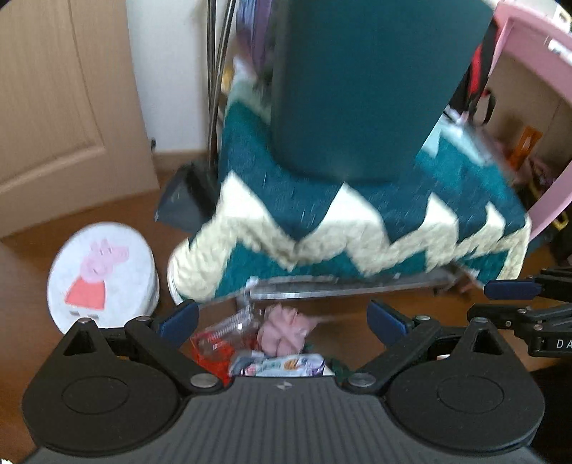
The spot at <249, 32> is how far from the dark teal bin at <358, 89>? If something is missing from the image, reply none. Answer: Estimated: 14.3 in.
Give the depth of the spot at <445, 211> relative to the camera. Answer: Its depth is about 14.1 in.
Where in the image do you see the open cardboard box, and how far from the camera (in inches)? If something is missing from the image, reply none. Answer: none
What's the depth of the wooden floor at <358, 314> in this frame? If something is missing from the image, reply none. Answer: Roughly 26.2 in from the viewpoint.
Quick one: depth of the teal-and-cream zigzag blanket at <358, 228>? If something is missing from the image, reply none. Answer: Maybe 13.3 in.
